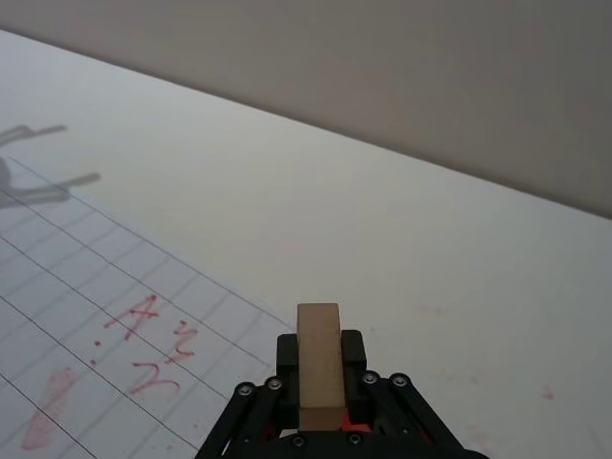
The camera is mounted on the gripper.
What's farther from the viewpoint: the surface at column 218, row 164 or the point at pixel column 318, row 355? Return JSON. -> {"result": "surface at column 218, row 164"}
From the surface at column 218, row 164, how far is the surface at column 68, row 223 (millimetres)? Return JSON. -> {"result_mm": 128}
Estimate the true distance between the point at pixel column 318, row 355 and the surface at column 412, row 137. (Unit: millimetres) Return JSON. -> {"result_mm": 322}
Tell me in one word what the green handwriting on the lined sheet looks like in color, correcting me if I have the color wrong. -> Red
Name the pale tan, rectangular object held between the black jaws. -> A wooden block
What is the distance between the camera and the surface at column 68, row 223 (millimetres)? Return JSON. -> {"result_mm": 303}
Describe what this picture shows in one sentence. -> A black gripper holds a light wooden block over a white surface, with a lined sheet bearing red handwritten marks on the left and a plain grayish wall behind.
